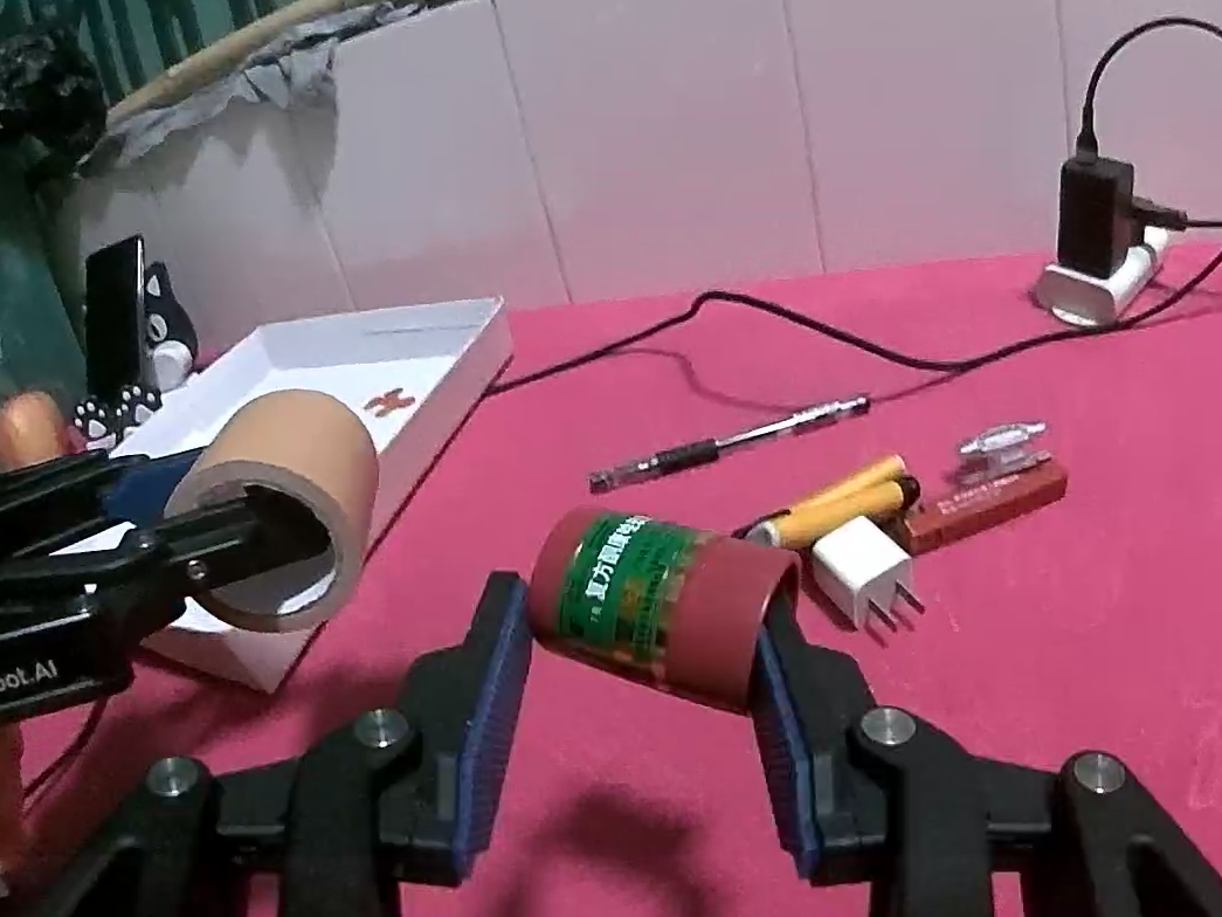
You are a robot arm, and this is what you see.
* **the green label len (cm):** 2.3
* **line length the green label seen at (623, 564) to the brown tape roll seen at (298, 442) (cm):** 9.3
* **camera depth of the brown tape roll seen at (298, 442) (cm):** 15.9
